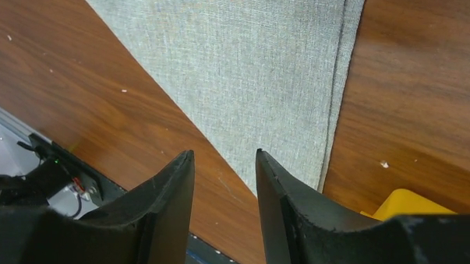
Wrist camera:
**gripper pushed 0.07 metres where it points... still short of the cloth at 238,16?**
Yes.

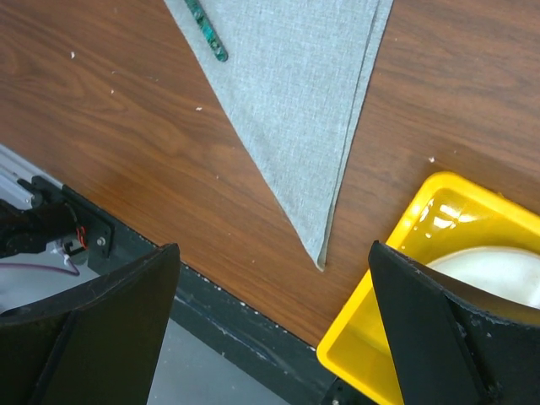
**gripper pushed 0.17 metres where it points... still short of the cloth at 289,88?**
Yes.

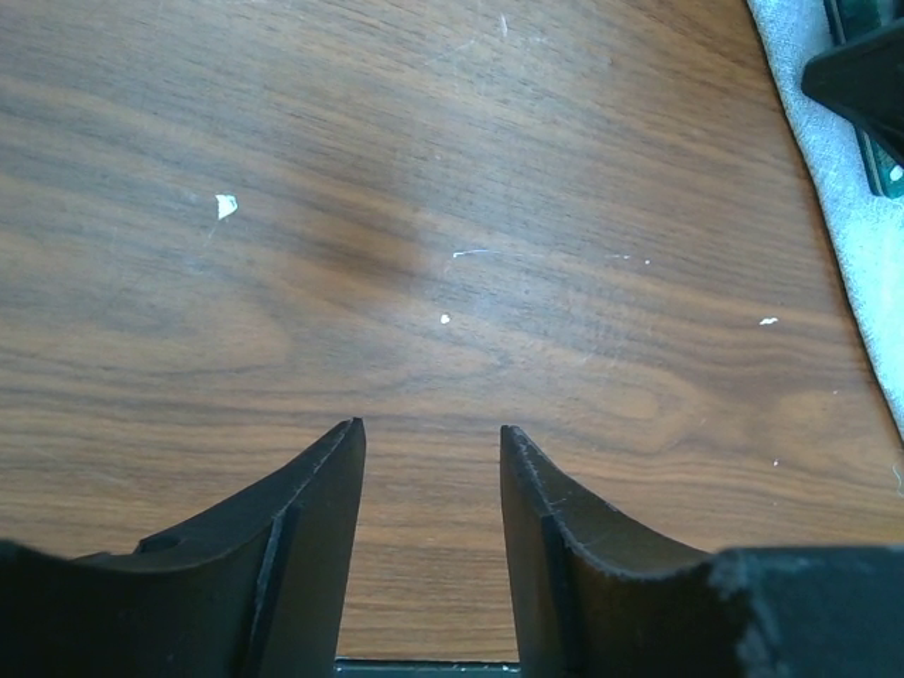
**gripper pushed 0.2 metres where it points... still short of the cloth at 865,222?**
No.

